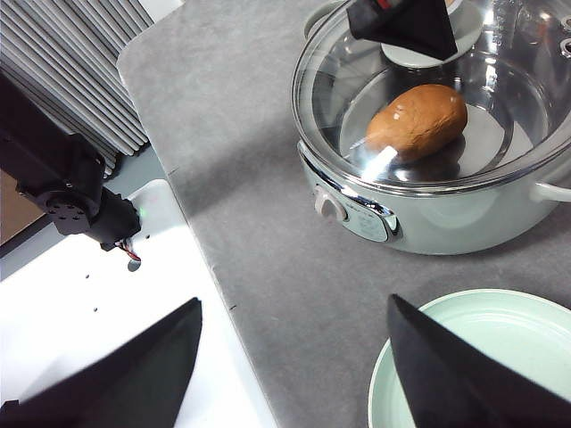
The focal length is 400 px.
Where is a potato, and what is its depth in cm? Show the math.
Pixel: (425, 118)
Edge pixels: (379, 151), (458, 94)
Size in pixels = √((458 − 379)² + (151 − 94)²) = 97 px
Actual size ≈ 8.1 cm
Distance from the camera = focal length × actual size / size in pixels = 400 × 8.1 / 97 = 33.4 cm
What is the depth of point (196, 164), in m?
0.542
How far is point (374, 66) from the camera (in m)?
0.424
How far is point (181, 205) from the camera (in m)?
0.521
